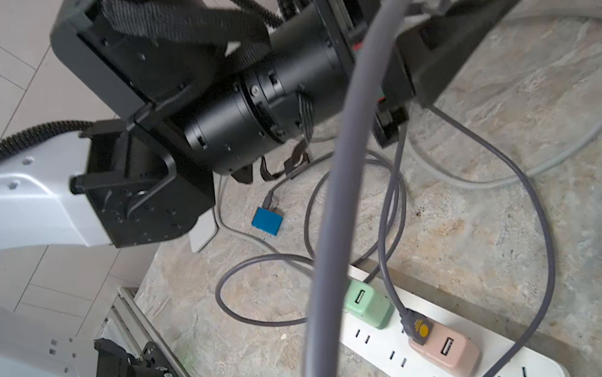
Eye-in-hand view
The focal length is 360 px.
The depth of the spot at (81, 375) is 41.7 cm.
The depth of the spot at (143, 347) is 62.9 cm.
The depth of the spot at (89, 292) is 74.5 cm.
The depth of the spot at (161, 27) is 17.1 cm.
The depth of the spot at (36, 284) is 68.7 cm.
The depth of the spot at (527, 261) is 30.9 cm.
